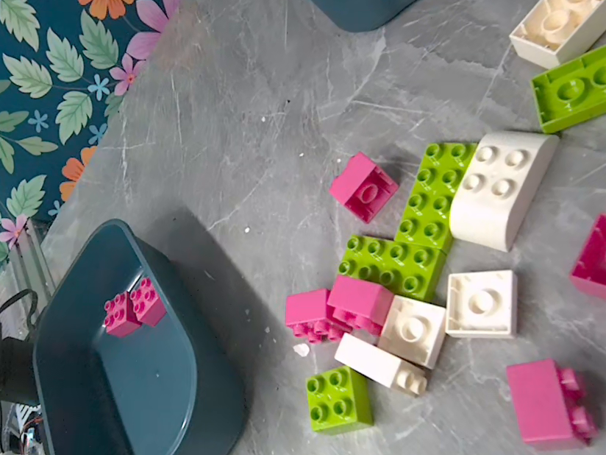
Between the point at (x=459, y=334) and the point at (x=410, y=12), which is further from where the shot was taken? the point at (x=410, y=12)
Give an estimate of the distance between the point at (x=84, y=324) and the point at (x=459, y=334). ~37.2 cm
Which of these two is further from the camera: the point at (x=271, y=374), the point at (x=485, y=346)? the point at (x=271, y=374)
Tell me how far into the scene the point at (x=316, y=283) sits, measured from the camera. ~36.2 cm
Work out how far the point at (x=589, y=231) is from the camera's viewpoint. ~27.8 cm
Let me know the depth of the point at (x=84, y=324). ~48.4 cm
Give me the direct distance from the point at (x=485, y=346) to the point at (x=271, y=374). ~14.3 cm
